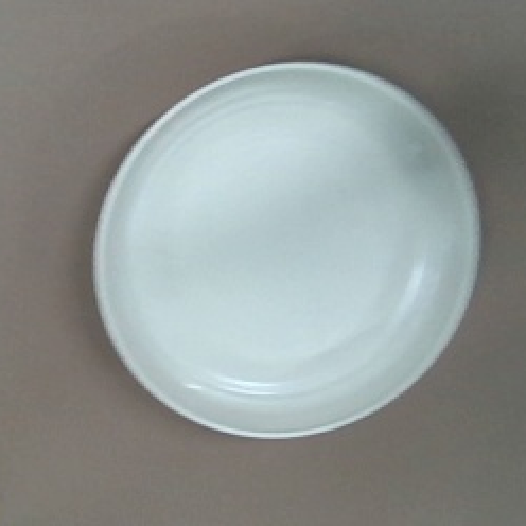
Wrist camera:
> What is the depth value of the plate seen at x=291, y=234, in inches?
17.1 inches.
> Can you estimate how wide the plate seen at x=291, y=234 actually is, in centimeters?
19.8 centimeters.
